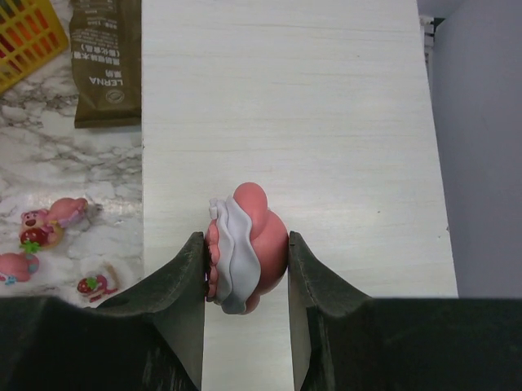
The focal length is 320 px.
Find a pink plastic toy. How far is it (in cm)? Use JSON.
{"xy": [247, 236], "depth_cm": 11.9}
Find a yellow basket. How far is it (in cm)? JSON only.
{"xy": [33, 37], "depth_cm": 46.6}
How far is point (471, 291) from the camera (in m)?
0.528
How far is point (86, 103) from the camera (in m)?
0.477
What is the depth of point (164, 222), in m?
0.187
